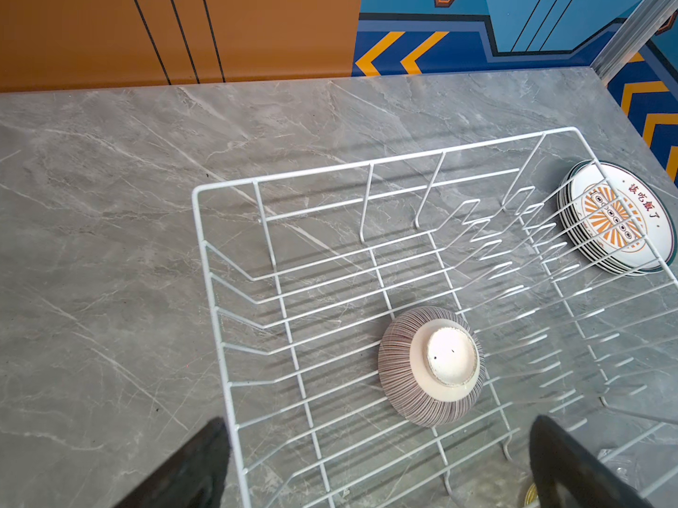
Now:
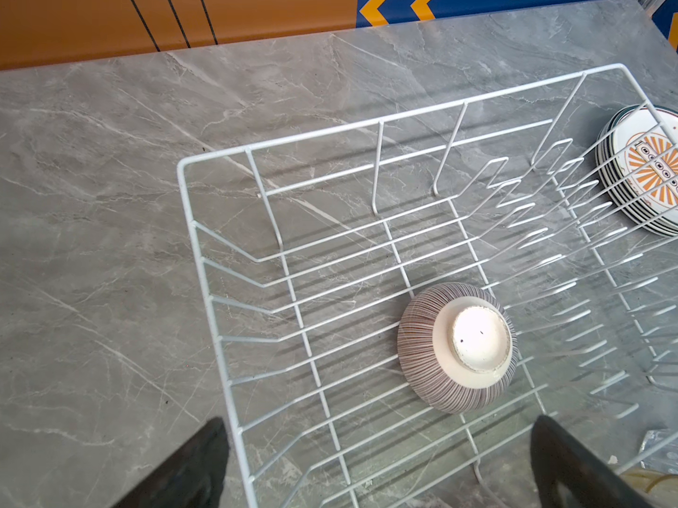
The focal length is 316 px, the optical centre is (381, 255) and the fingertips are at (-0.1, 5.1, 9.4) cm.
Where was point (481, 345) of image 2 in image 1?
[451, 362]
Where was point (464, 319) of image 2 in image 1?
[437, 338]
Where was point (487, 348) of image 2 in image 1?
[457, 365]
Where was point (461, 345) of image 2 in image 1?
[434, 362]
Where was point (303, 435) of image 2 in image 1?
[286, 444]
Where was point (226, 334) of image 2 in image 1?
[226, 342]
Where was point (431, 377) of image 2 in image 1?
[407, 391]
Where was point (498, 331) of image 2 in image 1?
[467, 350]
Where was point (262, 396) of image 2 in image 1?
[249, 407]
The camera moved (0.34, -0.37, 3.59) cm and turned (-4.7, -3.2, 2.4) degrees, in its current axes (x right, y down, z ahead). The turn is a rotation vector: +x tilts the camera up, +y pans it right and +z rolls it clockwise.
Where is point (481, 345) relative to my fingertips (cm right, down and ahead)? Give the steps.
In image 1: (451, 362)
Lens distortion: small, but non-square pixels can throw off triangulation
Estimated depth ≈ 25.2 cm
Right of the camera ≈ 8.0 cm
Down from the camera ≈ 6.7 cm
Offset = (right, down, depth) − fingertips = (8.0, 6.7, 25.2) − (-0.1, 5.1, 9.4) = (8.1, 1.6, 15.8) cm
Between the fingers? no
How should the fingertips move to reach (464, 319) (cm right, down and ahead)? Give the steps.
In image 1: (437, 338)
Lens distortion: small, but non-square pixels can throw off triangulation
Estimated depth ≈ 25.3 cm
Right of the camera ≈ 6.7 cm
Down from the camera ≈ 4.7 cm
Offset = (right, down, depth) − fingertips = (6.7, 4.7, 25.3) − (-0.1, 5.1, 9.4) = (6.8, -0.4, 15.9) cm
Between the fingers? no
